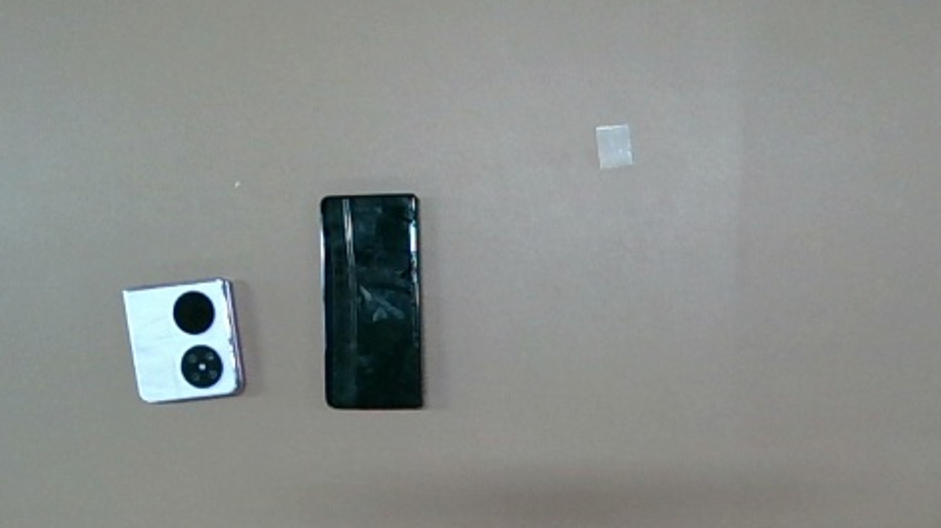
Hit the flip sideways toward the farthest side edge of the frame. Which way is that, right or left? Right.
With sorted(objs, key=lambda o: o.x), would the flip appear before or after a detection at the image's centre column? Before.
